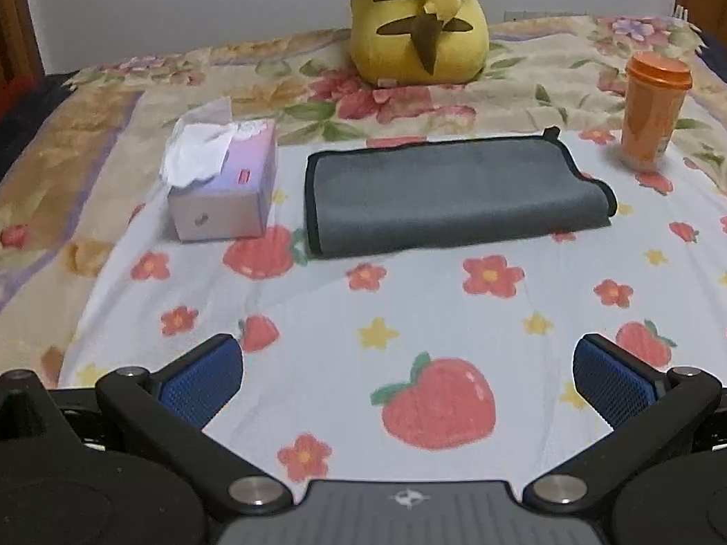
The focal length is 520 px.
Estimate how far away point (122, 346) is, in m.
0.365
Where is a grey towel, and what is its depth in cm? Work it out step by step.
Pixel: (451, 195)
Edge pixels: (303, 208), (594, 178)
Apparent size = √((594 − 303)² + (208 − 178)²) = 293 px
Actual size ≈ 31.7 cm
Distance from the camera = focal length × actual size ÷ apparent size = 520 × 31.7 ÷ 293 = 56.3 cm
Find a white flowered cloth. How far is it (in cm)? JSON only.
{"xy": [442, 330], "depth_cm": 39.6}
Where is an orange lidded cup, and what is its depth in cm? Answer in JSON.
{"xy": [656, 111], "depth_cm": 54.4}
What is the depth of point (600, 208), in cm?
49.4
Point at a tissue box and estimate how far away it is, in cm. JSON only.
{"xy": [223, 184], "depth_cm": 46.2}
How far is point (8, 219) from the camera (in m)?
0.496
